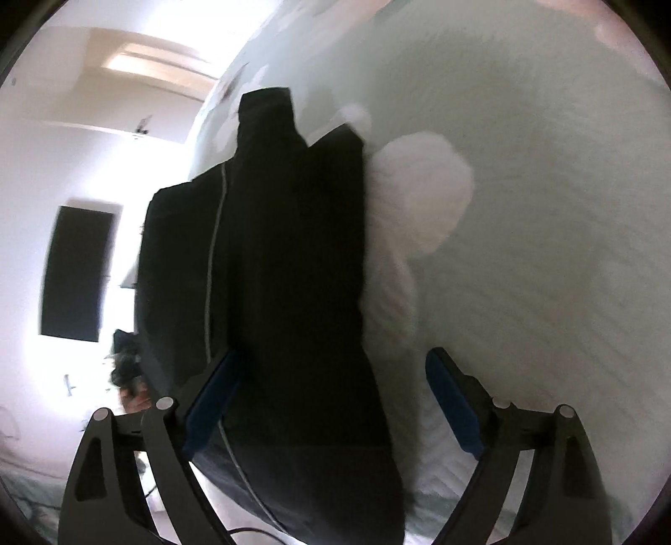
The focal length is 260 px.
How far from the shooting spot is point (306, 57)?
25.7 centimetres

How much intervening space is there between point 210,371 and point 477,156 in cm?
16.4

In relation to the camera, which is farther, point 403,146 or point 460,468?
point 403,146

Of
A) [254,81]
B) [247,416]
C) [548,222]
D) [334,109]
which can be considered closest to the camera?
[548,222]

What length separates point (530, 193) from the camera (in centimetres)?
9.0

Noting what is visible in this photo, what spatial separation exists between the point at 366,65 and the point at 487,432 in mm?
268

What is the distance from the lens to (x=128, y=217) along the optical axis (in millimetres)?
1542

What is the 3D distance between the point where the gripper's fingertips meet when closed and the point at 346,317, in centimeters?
1.9

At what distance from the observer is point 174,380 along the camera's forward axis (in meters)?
0.14

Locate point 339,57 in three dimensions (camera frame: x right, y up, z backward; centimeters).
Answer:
(0.3, 24.1, -20.5)

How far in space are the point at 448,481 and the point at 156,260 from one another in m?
0.24

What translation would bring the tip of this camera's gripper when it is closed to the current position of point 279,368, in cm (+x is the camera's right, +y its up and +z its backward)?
(-2.8, -0.7, 1.2)

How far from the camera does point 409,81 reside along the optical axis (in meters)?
0.14

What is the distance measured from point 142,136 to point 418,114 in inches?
99.81

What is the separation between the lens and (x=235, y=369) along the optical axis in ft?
0.38

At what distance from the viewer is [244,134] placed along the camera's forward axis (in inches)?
5.96

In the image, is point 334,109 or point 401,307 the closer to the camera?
point 401,307

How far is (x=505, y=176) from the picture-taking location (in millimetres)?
99

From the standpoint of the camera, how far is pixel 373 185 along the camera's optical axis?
0.513 feet

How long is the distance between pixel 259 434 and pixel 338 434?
0.140 feet

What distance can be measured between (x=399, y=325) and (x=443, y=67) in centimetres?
17.5

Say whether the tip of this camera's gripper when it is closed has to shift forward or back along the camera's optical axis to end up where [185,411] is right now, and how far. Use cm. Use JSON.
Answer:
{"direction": "back", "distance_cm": 5.9}

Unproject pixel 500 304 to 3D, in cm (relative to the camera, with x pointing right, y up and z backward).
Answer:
(7.3, -1.1, -9.8)

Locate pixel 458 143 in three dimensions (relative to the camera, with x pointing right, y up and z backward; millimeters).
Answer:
(67, 74, -117)

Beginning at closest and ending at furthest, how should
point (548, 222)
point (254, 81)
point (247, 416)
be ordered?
point (548, 222), point (247, 416), point (254, 81)

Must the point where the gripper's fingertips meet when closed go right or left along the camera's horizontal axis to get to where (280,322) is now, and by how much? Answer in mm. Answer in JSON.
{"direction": "left", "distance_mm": 28}

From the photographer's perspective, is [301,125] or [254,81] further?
[254,81]
